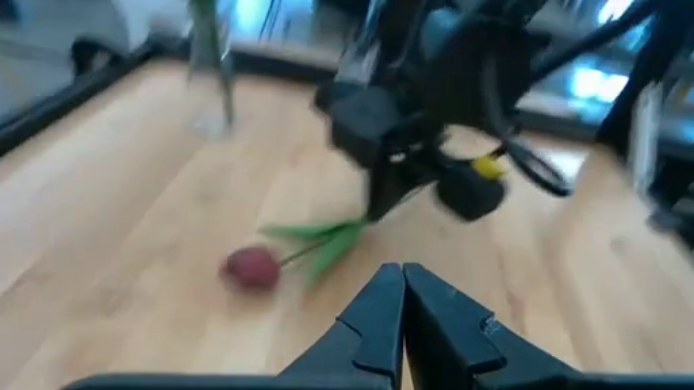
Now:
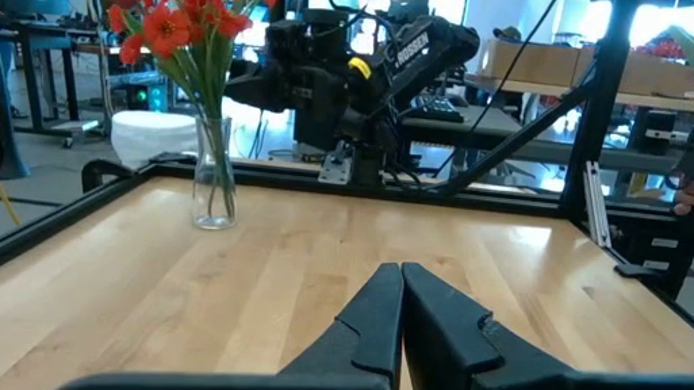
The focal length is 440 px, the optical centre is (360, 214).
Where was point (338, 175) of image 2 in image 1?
[358, 74]
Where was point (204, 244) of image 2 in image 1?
[205, 155]
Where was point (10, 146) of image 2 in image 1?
out of view
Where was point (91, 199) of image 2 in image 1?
[80, 90]
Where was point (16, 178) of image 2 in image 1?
[13, 21]
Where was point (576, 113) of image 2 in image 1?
[644, 22]
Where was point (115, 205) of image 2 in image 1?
[107, 97]
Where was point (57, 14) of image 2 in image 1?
out of view
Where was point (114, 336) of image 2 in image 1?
[105, 268]
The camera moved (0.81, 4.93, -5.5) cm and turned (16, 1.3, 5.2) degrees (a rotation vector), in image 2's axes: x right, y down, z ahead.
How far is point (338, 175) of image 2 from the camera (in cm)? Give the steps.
Same point in image 1: (358, 74)
Lens distortion: small
Without the rotation = (358, 74) rotated by (-16, -1.3, -5.2) degrees = (342, 202)
Disparity in y = 202 - 175 = 27 px
Pixels from centre = 202 - 214 = -12 px
Depth = (focal length × move down - pixels from centre × move ahead) / disparity = (440 × 4.93 - (-12) × (-5.5)) / 27 = (2169.2 - 66) / 27 = 2103.2 / 27 = 77.9 cm
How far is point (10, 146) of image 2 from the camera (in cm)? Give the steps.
Same point in image 1: out of view, so can't triangulate
Depth ≈ 321.7 cm
